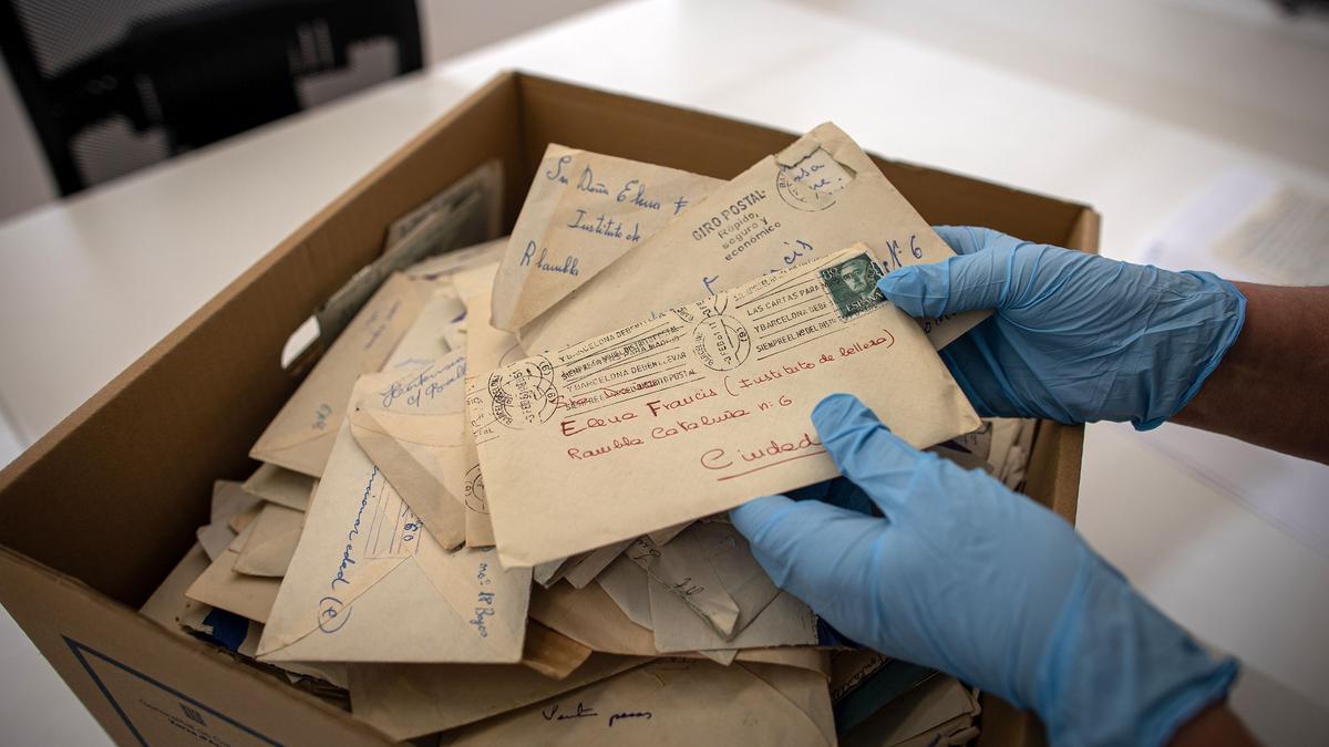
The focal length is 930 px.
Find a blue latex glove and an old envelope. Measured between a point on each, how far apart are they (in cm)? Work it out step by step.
Blue latex glove: pixel (977, 587), depth ~ 27.9 cm
Old envelope: pixel (698, 408), depth ~ 32.4 cm
Offset across the image ~ 9.7 cm
Depth offset = 32.4 - 27.9 = 4.5 cm
Distance = sqrt(offset across the image**2 + depth offset**2) = sqrt(9.7**2 + 4.5**2) = 10.7 cm
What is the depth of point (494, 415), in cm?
32.8
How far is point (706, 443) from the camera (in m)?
0.317
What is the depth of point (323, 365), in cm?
42.2
